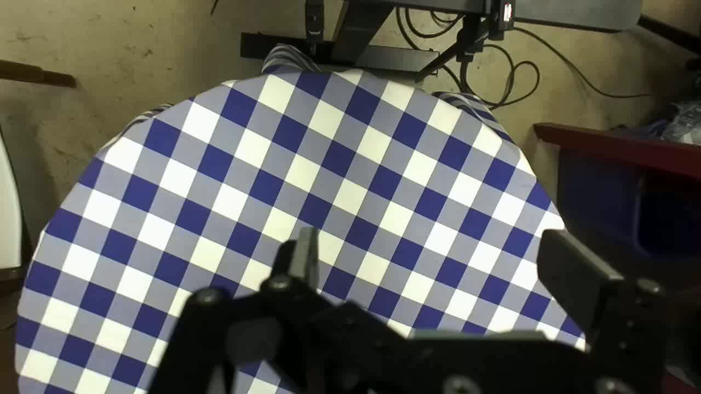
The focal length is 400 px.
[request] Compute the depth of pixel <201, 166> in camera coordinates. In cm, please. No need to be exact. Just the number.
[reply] 59
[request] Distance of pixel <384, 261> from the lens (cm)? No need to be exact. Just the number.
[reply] 64
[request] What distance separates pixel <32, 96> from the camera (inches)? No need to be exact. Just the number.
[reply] 45
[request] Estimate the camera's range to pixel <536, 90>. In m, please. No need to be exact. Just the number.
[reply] 1.34
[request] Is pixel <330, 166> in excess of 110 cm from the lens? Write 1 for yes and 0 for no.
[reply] 0
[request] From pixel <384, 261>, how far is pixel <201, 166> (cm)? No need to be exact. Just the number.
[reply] 31
